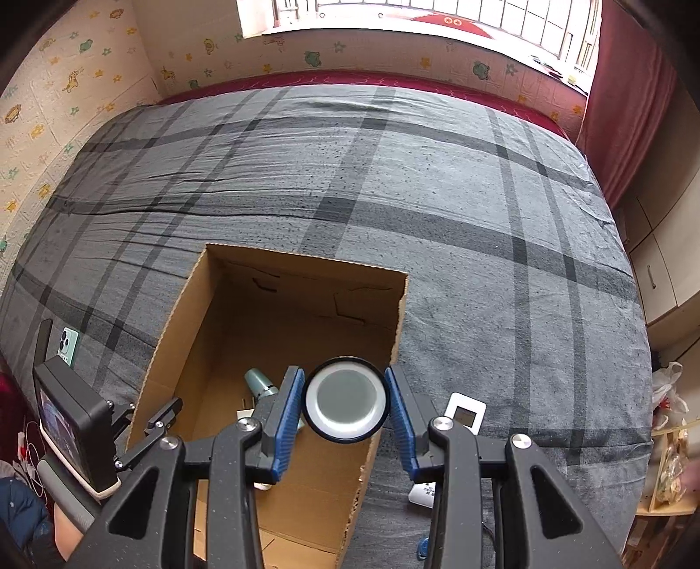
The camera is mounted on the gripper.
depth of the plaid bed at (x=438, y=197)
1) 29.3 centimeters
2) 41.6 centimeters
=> 2
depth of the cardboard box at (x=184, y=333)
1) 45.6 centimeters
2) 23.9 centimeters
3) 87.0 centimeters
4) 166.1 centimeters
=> 2
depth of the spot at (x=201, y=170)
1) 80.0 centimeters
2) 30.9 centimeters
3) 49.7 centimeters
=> 3
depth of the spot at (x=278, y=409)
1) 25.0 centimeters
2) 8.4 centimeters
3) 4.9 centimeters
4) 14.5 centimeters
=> 2
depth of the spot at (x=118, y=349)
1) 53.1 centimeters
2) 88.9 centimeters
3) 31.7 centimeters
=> 3
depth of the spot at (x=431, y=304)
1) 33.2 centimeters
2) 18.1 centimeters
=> 1
